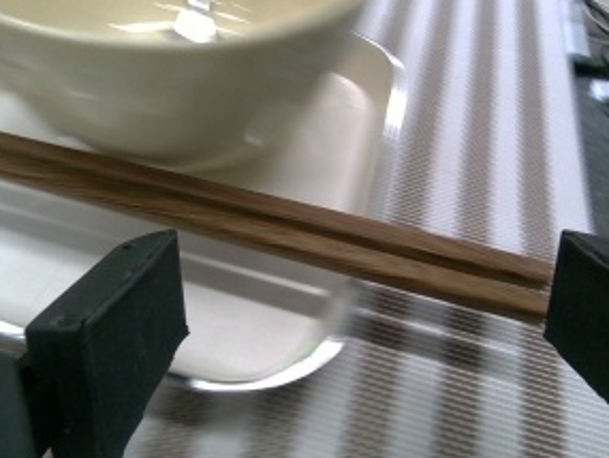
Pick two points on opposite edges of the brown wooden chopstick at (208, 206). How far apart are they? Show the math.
True size: about 1.4 cm
Opposite edges: (202, 232), (215, 182)
Size in the image = sqrt((215 - 202)^2 + (232 - 182)^2) = 52 px
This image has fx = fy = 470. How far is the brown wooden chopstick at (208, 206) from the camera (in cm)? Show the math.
Distance = focal length * true size / size in the image = 470 * 1.4 / 52 = 12.7 cm
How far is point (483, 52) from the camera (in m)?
0.231
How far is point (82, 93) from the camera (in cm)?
10.4
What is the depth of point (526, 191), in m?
0.175
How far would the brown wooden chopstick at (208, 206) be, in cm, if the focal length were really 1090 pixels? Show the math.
Distance = focal length * true size / size in the image = 1090 * 1.4 / 52 = 29.3 cm
